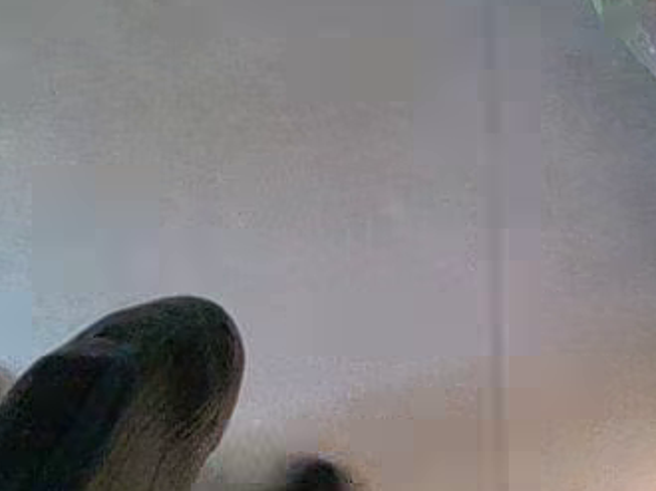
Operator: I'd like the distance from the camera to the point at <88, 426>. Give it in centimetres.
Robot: 6.9 cm or so.
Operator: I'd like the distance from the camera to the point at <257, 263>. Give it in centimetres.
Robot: 63.4 cm or so.
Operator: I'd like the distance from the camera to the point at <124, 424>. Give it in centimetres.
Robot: 7.3 cm or so.
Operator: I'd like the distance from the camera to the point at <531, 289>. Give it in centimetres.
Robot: 62.0 cm or so.
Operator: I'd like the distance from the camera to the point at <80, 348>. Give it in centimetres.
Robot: 7.9 cm or so.
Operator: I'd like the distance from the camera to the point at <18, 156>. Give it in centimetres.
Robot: 65.9 cm or so.
